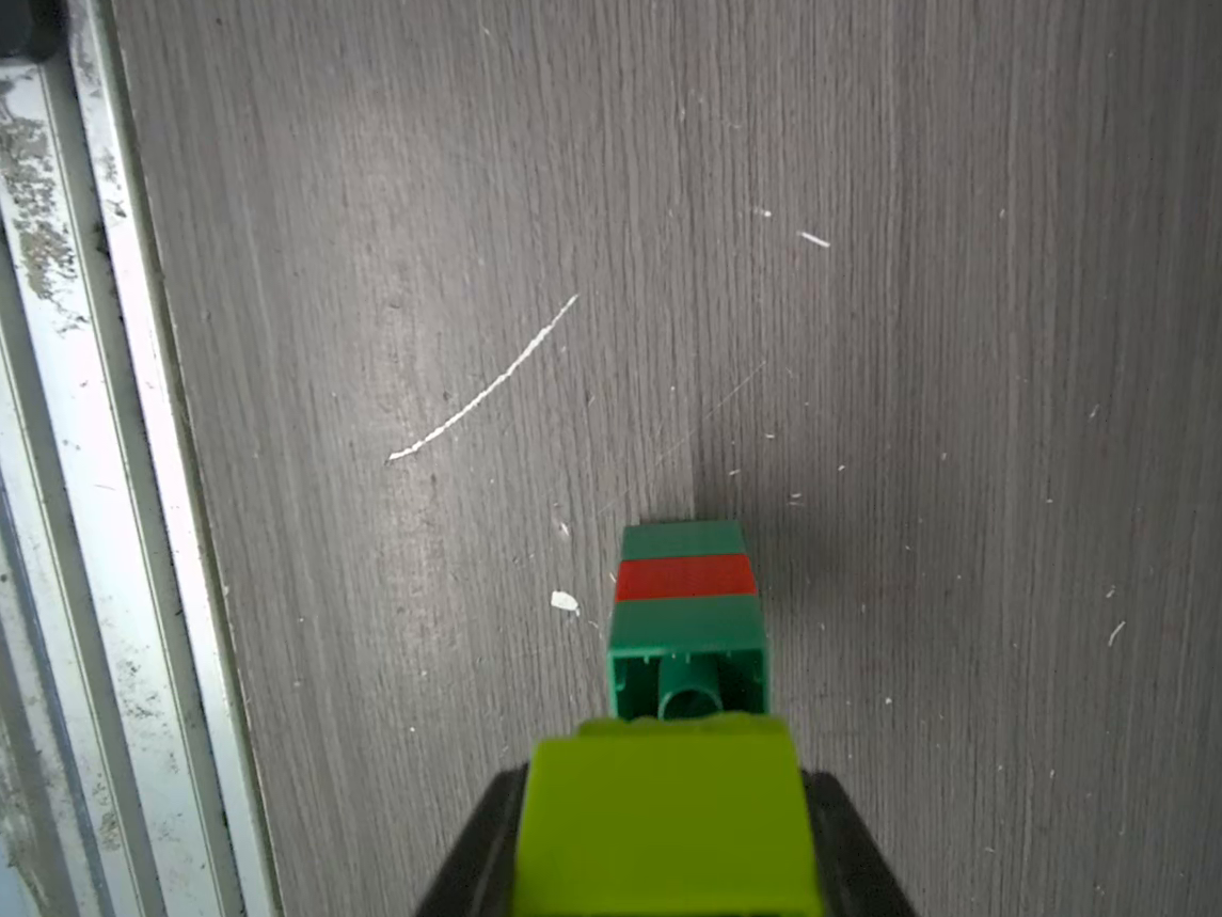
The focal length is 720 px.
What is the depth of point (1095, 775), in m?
0.263
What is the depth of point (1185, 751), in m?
0.261
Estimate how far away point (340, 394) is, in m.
0.228
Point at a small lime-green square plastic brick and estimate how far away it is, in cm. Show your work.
Position in the image: (664, 875)
Edges: (514, 873), (815, 873)
Size in the image = 815 - 514 = 301 px
Actual size ≈ 3.3 cm
Distance = focal length × actual size / size in the image = 720 × 3.3 / 301 = 7.9 cm
